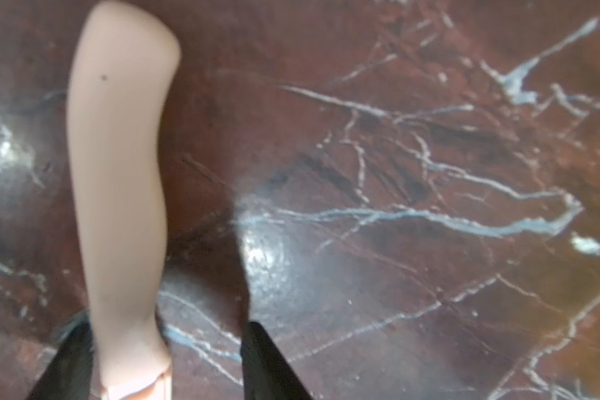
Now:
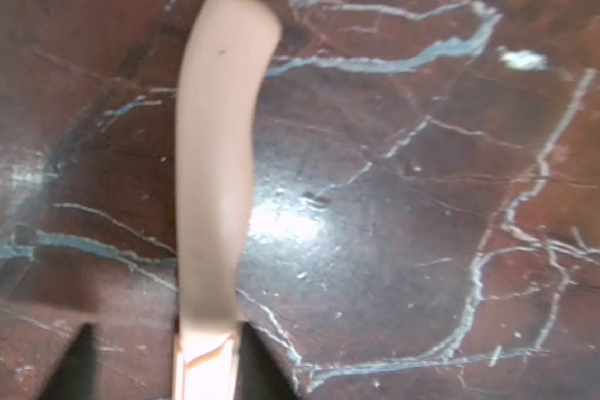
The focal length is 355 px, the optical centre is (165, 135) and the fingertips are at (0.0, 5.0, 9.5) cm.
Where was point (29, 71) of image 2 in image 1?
[173, 172]
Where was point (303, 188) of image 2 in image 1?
[377, 314]
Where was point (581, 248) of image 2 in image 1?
[578, 396]
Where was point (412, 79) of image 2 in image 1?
[497, 243]
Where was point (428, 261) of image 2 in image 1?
[456, 388]
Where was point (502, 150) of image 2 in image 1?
[545, 311]
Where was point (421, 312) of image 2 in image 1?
out of view
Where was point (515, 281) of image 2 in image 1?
out of view
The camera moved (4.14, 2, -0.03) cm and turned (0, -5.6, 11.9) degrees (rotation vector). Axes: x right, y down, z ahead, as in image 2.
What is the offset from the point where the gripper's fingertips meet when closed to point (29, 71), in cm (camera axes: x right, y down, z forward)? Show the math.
Same point in image 1: (173, 172)
Lens distortion: small
Without the rotation = (173, 172) rotated by (0, 5.6, -11.9) degrees = (215, 166)
Shift in x = 215 - 29 = 186 px
Pixels from centre = 215 - 165 = 50 px
Depth = (focal length * move right - pixels from centre * move ahead) / shift = (355 * 4.14 - 50 * (-0.03)) / 186 = (1469.7 - (-1.5)) / 186 = 1471.2 / 186 = 7.9 cm
Right of the camera = (x - centre x) * depth / focal length = (29 - 165) * 7.9 / 355 = -3.0 cm
Down from the camera = (y - centre y) * depth / focal length = (71 - 135) * 7.9 / 355 = -1.4 cm
From the fingertips = (right, down, depth) - fingertips = (-3.0, -1.4, 7.9) - (0.0, 5.0, 9.5) = (-3.0, -6.4, -1.6) cm
Between the fingers? no
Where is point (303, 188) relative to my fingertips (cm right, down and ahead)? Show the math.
Same point in image 1: (377, 314)
Lens distortion: small
Without the rotation = (377, 314) rotated by (0, 5.6, -11.9) degrees = (463, 272)
Shift in x = 463 - 303 = 160 px
Pixels from centre = 463 - 165 = 298 px
Depth = (focal length * move right - pixels from centre * move ahead) / shift = (355 * 4.14 - 298 * (-0.03)) / 160 = (1469.7 - (-8.94)) / 160 = 1478.64 / 160 = 9.2 cm
Right of the camera = (x - centre x) * depth / focal length = (303 - 165) * 9.2 / 355 = 3.6 cm
Down from the camera = (y - centre y) * depth / focal length = (188 - 135) * 9.2 / 355 = 1.4 cm
From the fingertips = (right, down, depth) - fingertips = (3.6, 1.4, 9.2) - (0.0, 5.0, 9.5) = (3.6, -3.6, -0.3) cm
Between the fingers? no
